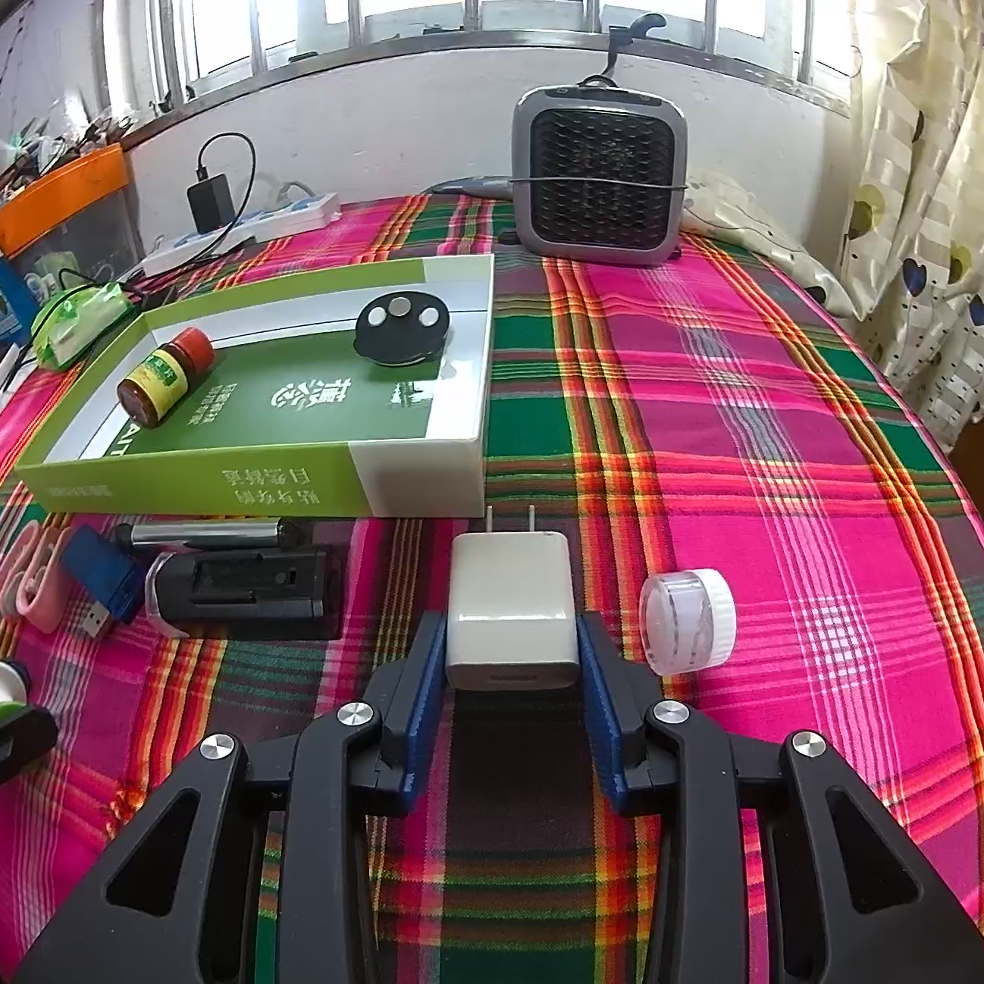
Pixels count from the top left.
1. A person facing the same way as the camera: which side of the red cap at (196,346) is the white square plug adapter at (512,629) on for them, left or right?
right
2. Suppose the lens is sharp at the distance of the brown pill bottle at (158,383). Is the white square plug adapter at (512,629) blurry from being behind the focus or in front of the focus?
in front of the focus
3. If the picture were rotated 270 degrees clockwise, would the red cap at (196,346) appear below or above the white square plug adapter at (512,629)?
below
